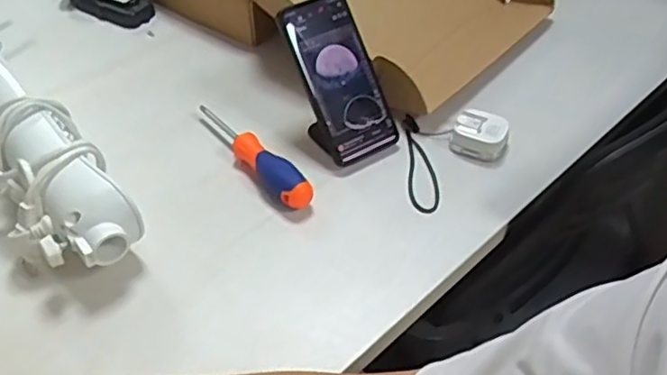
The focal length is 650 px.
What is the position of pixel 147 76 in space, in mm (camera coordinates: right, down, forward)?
(-225, -135, 789)

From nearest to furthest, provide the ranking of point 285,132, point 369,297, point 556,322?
1. point 556,322
2. point 369,297
3. point 285,132

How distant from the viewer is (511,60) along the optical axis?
794mm

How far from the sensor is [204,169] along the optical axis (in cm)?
65.7

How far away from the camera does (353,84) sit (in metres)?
0.646

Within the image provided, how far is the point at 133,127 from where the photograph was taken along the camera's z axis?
0.729 m

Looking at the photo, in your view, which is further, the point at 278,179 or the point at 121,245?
the point at 278,179

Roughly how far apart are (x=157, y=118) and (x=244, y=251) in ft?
0.788

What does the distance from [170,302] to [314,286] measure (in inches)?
4.74

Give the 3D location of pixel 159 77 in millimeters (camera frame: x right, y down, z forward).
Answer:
(-208, -131, 780)

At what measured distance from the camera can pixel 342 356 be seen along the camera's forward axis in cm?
50.6

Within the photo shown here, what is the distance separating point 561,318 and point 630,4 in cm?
75.4

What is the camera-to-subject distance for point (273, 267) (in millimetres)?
569

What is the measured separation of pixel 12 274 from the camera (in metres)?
0.561

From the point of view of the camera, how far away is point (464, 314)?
74.5 cm

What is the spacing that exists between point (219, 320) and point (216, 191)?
0.146m

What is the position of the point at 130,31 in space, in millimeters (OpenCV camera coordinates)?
(-265, -204, 849)

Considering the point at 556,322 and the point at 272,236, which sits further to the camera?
the point at 272,236

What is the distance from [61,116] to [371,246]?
0.309 metres

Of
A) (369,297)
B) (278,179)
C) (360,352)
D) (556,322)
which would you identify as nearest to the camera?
(556,322)

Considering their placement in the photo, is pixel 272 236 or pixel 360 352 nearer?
pixel 360 352

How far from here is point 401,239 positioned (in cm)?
59.5

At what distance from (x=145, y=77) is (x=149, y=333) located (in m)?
0.373
